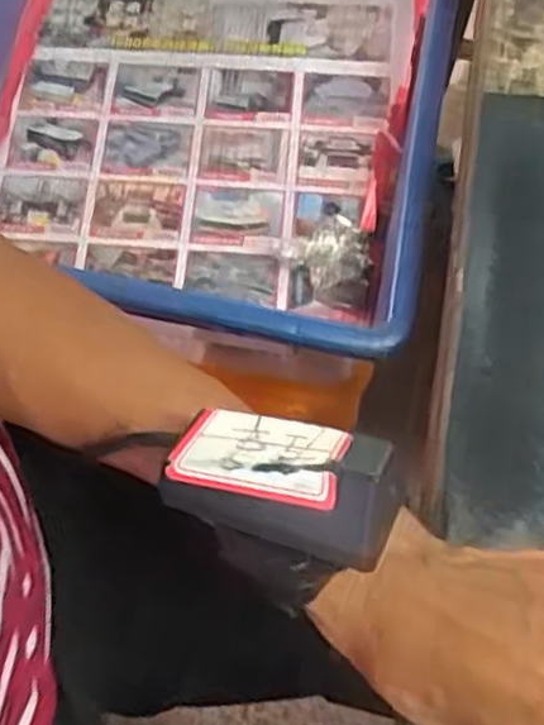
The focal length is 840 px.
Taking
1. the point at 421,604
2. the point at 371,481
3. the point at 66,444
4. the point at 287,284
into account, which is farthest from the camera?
the point at 287,284

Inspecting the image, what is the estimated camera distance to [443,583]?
0.889ft

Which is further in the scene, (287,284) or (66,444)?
(287,284)

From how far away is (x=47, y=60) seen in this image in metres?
0.497

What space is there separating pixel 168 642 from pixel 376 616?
229 mm

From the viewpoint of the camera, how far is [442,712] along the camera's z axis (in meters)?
0.256

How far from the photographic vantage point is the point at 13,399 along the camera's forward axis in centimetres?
32.0

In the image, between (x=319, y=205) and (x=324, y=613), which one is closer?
(x=324, y=613)

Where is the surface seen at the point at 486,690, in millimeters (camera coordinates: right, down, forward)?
(59, 89, 246)

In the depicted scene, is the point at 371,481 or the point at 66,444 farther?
the point at 66,444

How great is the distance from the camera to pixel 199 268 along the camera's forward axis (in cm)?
47.0

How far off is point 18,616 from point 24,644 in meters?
0.012

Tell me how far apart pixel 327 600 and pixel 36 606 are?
0.523ft

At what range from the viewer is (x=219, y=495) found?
0.255m

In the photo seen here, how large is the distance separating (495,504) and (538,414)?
0.038m

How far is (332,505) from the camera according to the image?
241 millimetres

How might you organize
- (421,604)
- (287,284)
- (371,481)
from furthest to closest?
1. (287,284)
2. (421,604)
3. (371,481)

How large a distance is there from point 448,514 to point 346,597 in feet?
0.220

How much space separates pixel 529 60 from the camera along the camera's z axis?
377 mm

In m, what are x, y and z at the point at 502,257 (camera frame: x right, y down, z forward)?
(0.094, -0.043, 0.340)

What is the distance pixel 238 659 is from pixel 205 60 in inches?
13.61

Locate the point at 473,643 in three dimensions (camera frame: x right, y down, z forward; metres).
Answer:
(0.058, 0.079, 0.254)

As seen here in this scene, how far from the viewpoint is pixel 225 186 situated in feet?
1.571
